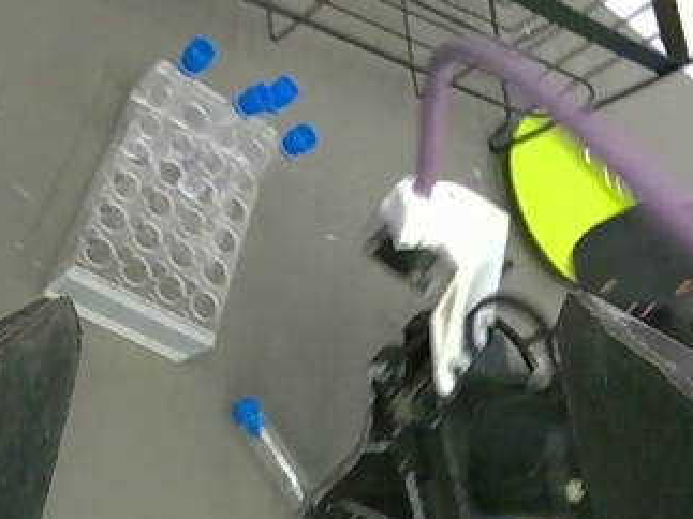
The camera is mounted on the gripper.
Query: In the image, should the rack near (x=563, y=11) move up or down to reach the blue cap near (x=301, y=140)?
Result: Down
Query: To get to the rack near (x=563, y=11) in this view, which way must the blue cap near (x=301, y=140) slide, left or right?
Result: Right
